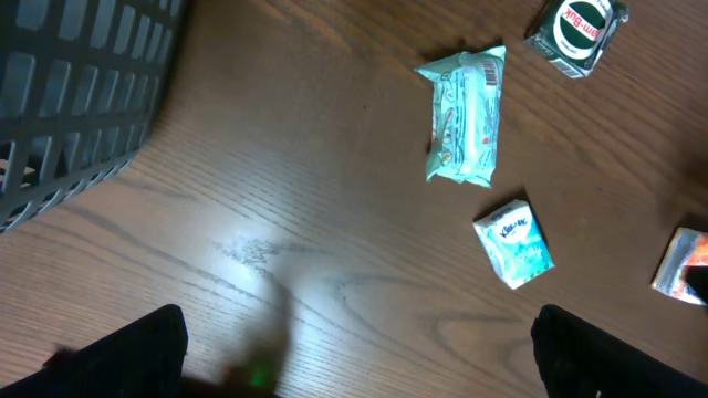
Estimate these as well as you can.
- fingertip plane to the teal packet at <466, 75>: 24.4 cm.
- fingertip plane to the grey basket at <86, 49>: 11.2 cm.
- the grey basket sideways distance from gripper: Left 12.8 cm.
